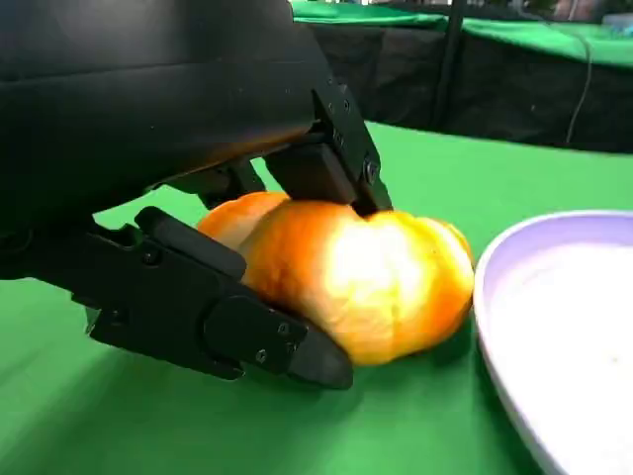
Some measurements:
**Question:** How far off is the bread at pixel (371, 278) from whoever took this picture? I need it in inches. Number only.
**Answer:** 4.3

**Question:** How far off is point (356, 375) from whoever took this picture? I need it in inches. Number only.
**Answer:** 5.1

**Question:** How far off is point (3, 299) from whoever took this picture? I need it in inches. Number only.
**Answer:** 6.2

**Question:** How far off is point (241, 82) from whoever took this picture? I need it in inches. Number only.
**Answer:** 2.9

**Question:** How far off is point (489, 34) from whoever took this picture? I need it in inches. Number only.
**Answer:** 25.4

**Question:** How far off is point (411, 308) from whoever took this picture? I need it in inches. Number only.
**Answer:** 4.5

